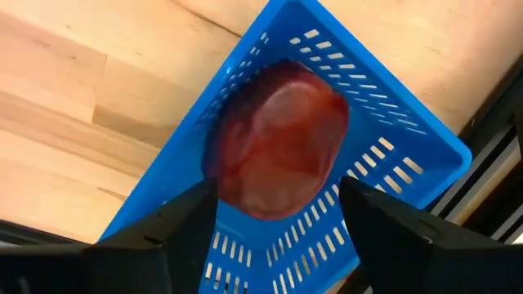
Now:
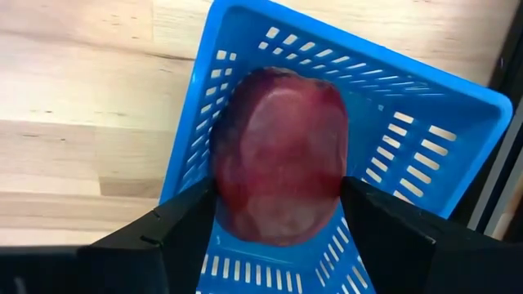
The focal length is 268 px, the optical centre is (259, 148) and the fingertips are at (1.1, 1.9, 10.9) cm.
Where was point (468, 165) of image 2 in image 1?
[423, 196]
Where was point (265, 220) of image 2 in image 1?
[249, 189]
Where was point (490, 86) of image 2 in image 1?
[460, 138]
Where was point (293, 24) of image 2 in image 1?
[334, 34]
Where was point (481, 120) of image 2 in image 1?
[446, 164]
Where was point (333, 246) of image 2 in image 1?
[290, 234]
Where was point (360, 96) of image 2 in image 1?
[358, 114]
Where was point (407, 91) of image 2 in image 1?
[398, 121]
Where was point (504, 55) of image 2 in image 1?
[476, 117]
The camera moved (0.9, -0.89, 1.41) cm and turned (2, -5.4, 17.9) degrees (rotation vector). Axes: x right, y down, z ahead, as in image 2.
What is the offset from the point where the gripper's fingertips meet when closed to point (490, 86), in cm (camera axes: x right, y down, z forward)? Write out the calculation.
Match in image 1: (460, 138)
Lens distortion: small
With the camera's turn undone = (460, 138) rotated by (-2, 5.4, -17.9) degrees = (488, 77)
Shift in y = 77 − 86 = -9 px, too small to triangulate
Estimated depth ≈ 17.5 cm
Right of the camera ≈ 15.4 cm
Down from the camera ≈ -4.1 cm
Offset = (right, down, depth) − fingertips = (15.4, -4.1, 17.5) − (1.1, 1.9, 10.9) = (14.3, -6.0, 6.6) cm
Would the fingertips close on that exact spot? no
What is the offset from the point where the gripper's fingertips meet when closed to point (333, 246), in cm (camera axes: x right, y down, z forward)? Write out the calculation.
Match in image 1: (290, 234)
Lens distortion: small
With the camera's turn undone = (290, 234) rotated by (-2, 5.4, -17.9) degrees = (343, 228)
Shift in y = 228 − 246 = -18 px
Pixels from centre = 228 − 148 = 80 px
Depth = (focal length × move down − pixels from centre × move ahead) ÷ shift = (268 × (-0.89) − 80 × 1.41) ÷ (-18) = (-238.52 − 112.8) ÷ (-18) = -351.32 ÷ (-18) = 19.5 cm
Right of the camera = (x − centre x) × depth ÷ focal length = (333 − 259) × 19.5 ÷ 268 = 5.4 cm
Down from the camera = (y − centre y) × depth ÷ focal length = (246 − 148) × 19.5 ÷ 268 = 7.1 cm
Offset = (right, down, depth) − fingertips = (5.4, 7.1, 19.5) − (1.1, 1.9, 10.9) = (4.3, 5.2, 8.6) cm
Would the fingertips close on that exact spot? no
